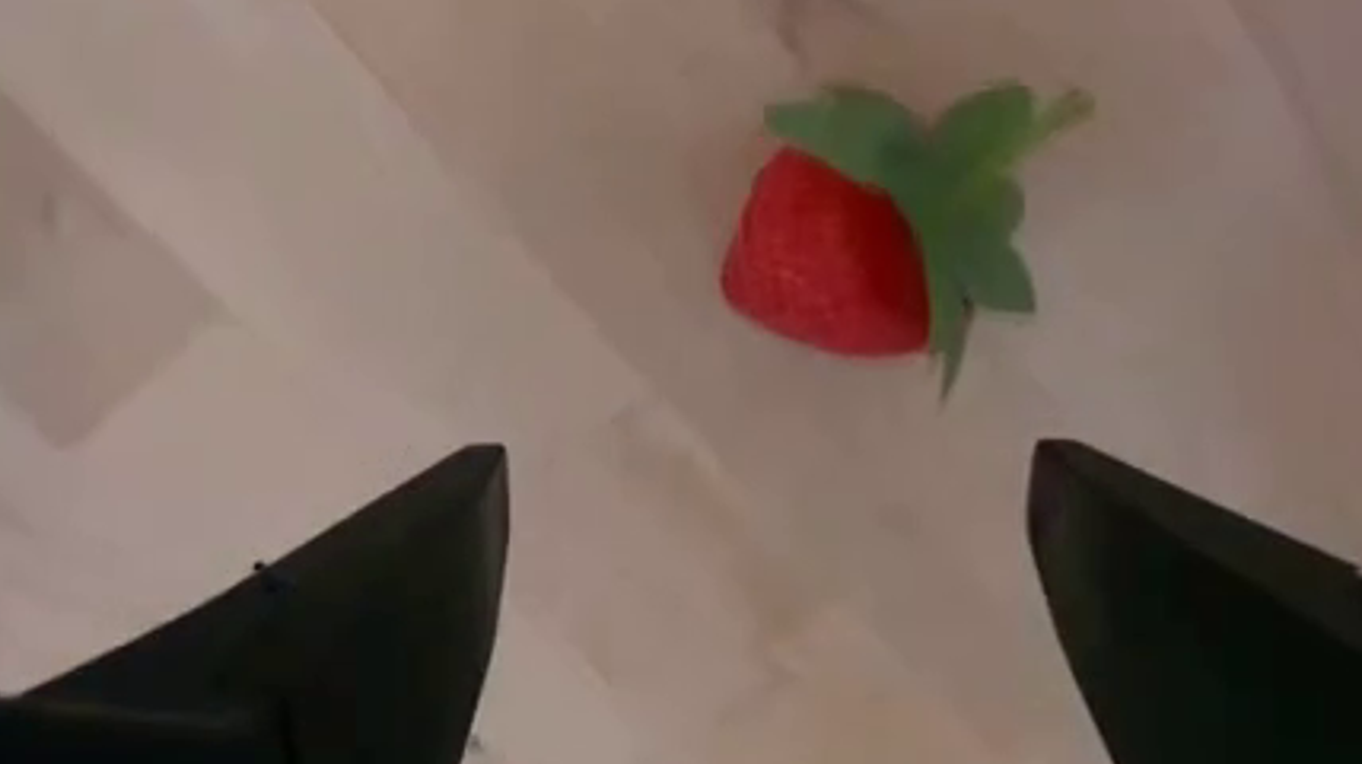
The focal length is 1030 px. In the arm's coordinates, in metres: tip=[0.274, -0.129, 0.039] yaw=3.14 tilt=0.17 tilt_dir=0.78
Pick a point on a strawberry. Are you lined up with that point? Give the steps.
Strawberry: at (870, 253)
Going straight down, the gripper lands at: (774, 364)
Offset right in the picture ≈ 0.011 m
Offset up in the picture ≈ 0.019 m
Picture right, in the arm's axes = (cos(yaw), sin(yaw)) = (cos(3.14), sin(3.14)) = (-1.000, 0.002)
Picture up, in the arm's axes = (-sin(yaw), cos(yaw)) = (-0.002, -1.000)
Move = offset right × picture right + offset up × picture up = 0.011 × (-1.000, 0.002) + 0.019 × (-0.002, -1.000) = (-0.011, -0.019) m
New position = tip + move = (0.274, -0.129) + (-0.011, -0.019) = (0.263, -0.148) m
Length of the move = √((-0.011)² + (-0.019)²) = 0.022 m
Lined up (within 0.02 m)? 0.022 ≥ 0.02, so no
